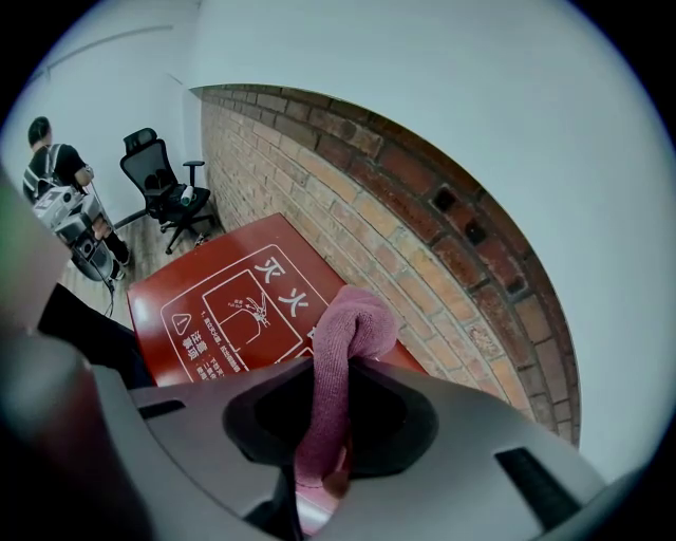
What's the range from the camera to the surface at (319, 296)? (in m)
~0.145 m

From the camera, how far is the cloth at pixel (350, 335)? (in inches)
~3.7 in

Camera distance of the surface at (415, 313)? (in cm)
~36.8 cm

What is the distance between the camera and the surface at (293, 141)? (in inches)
~15.2 in

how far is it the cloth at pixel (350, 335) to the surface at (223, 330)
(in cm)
~9.6 cm

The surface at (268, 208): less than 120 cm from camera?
yes

